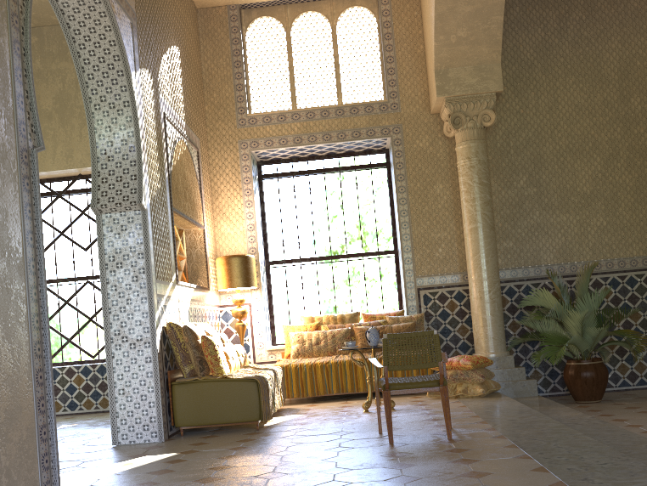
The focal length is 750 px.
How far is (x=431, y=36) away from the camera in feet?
46.0

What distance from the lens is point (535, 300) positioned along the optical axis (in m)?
13.6

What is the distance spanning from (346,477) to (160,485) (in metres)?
1.75

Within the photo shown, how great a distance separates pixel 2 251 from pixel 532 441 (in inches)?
210

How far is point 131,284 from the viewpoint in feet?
32.7

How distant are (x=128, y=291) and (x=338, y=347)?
16.6ft

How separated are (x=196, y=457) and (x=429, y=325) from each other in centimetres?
734

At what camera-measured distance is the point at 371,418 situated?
10.5 meters

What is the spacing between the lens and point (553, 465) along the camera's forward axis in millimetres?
6355

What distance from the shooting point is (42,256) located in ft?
21.4

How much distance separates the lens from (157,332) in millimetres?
10073

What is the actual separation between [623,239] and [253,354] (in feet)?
24.7

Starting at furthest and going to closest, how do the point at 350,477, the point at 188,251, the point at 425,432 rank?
the point at 188,251 > the point at 425,432 > the point at 350,477

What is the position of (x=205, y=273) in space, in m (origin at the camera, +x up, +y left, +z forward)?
(-0.56, 2.17, 13.85)

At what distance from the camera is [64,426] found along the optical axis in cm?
1268

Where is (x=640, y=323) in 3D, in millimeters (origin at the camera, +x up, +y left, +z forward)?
(-1548, -6096, 14491)

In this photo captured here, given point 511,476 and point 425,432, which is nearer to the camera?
point 511,476

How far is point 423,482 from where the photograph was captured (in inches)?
240

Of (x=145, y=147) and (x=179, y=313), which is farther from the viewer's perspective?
(x=179, y=313)

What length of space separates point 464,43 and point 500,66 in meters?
0.82

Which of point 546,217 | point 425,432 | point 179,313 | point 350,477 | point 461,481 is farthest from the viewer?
point 546,217

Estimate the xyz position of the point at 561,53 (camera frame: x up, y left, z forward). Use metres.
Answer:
(3.70, -4.66, 15.12)

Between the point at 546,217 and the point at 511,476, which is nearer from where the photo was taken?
the point at 511,476
